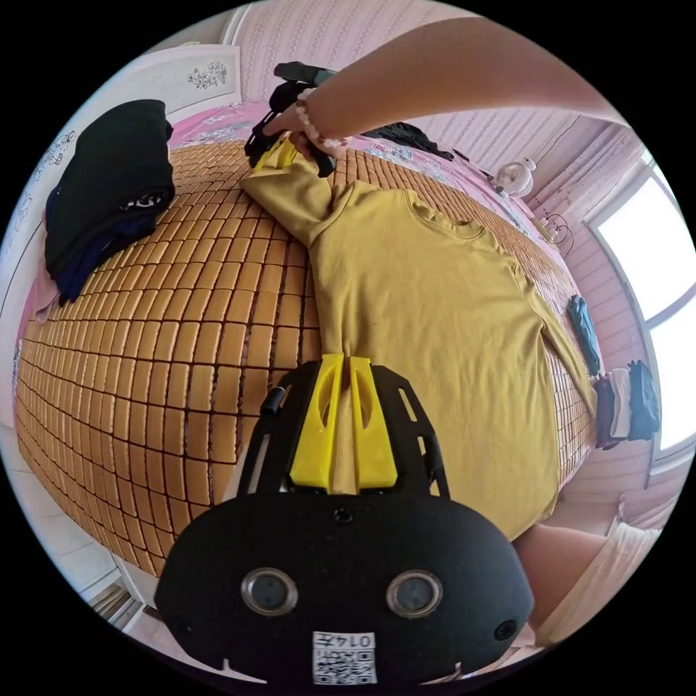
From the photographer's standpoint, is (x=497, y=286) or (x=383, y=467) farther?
(x=497, y=286)

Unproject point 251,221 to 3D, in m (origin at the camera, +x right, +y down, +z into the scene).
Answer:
(-0.157, -0.207, 0.258)

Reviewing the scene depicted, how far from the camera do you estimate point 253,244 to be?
0.804ft

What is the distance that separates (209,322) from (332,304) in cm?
14.3

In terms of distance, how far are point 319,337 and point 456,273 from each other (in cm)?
28.4

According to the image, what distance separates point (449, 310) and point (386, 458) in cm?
28.2

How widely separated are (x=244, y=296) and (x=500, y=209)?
119.7cm

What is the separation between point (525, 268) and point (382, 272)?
63.3 cm

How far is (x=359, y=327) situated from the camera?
0.229m

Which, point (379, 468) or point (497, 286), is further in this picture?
point (497, 286)

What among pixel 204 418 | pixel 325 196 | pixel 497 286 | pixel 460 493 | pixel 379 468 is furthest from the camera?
pixel 497 286

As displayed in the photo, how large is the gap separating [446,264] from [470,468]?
337 mm

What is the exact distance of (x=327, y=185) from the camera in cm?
28.6

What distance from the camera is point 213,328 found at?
19.7 cm

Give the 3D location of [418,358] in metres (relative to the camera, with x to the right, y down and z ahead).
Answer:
(0.083, 0.005, 0.244)

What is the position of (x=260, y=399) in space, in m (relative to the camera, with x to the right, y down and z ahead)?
(-0.091, 0.045, 0.190)

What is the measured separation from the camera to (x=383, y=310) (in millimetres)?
248

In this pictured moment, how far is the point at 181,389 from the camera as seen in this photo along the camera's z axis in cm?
16.8

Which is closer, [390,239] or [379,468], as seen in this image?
[379,468]

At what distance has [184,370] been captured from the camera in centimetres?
17.4

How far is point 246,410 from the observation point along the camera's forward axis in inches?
7.18

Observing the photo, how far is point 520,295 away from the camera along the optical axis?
0.403 meters

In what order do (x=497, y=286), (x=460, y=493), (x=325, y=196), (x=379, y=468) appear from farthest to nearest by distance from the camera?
(x=497, y=286) > (x=325, y=196) > (x=460, y=493) > (x=379, y=468)
